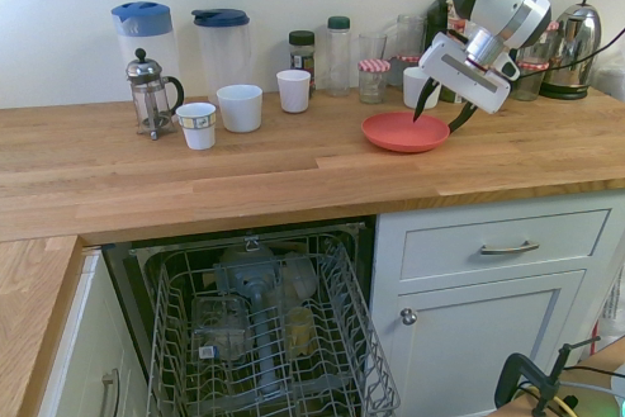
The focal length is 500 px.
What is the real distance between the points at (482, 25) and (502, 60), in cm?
11.8
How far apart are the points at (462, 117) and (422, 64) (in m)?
0.148
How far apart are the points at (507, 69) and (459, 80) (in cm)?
9.5
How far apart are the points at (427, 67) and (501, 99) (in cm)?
17.3
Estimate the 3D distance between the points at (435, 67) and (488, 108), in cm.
14.8
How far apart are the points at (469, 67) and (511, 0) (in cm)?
18.0
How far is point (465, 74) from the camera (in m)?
1.031
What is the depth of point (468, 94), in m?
1.054
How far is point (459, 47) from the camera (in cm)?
100.5
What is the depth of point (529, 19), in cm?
86.2
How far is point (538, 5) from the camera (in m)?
0.856
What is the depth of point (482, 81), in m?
1.040
